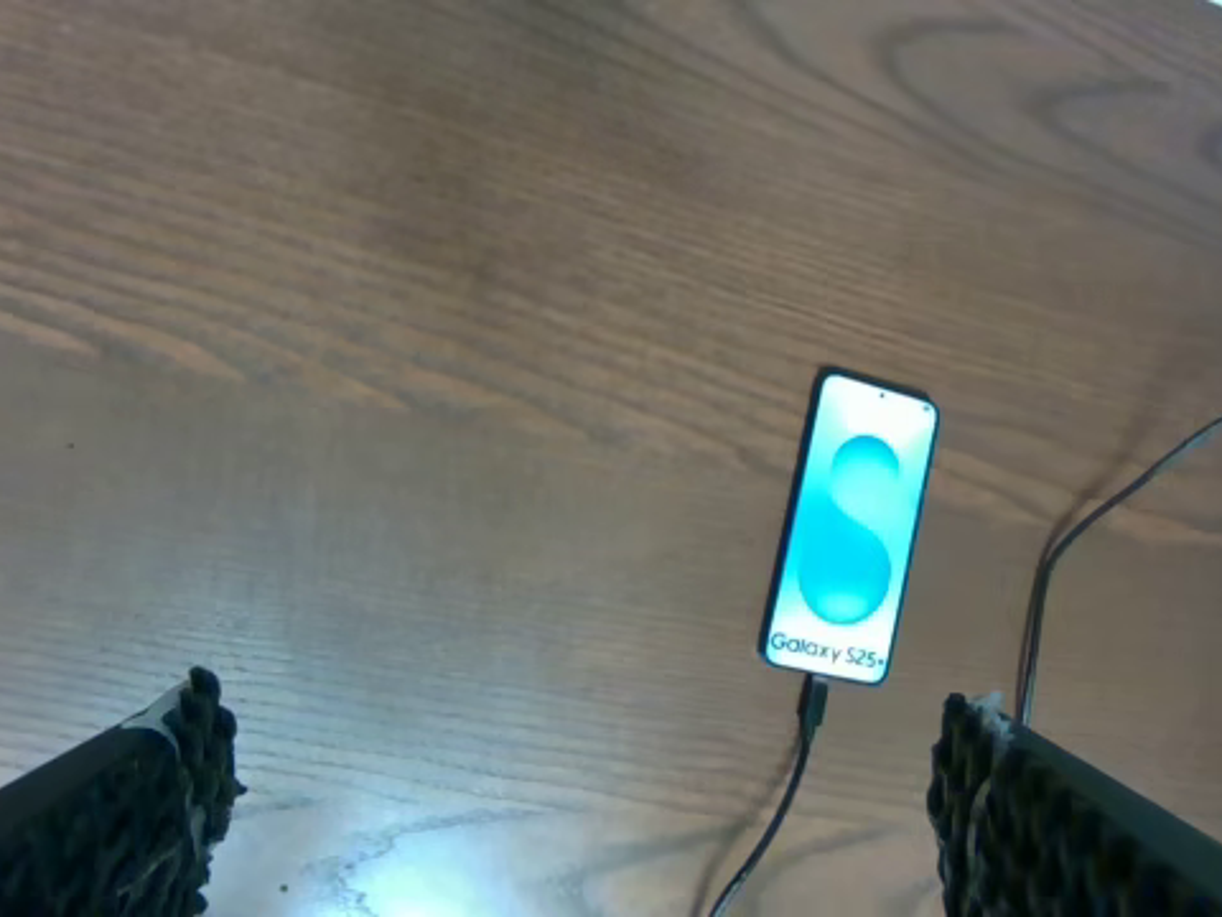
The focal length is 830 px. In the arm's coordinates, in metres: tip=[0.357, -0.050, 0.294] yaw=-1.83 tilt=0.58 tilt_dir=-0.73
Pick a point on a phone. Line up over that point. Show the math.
Phone: at (828, 627)
Spot straight below the gripper: (399, 565)
Gap right in the picture ≈ 0.221 m
Gap up in the picture ≈ -0.034 m
Picture right, in the arm's axes = (cos(yaw), sin(yaw)) = (cos(-1.83), sin(-1.83)) = (-0.256, -0.967)
Picture up, in the arm's axes = (-sin(yaw), cos(yaw)) = (0.967, -0.256)
Move = gap right * picture right + gap up * picture up = 0.221 * (-0.256, -0.967) + (-0.034) * (0.967, -0.256) = (-0.089, -0.205) m
Goal = tip + move = (0.357, -0.050) + (-0.089, -0.205) = (0.268, -0.255) m
Distance to move = sqrt((-0.089)^2 + (-0.205)^2) = 0.223 m
Lined up before the move (within 0.02 m)? 0.223 >= 0.02, so no
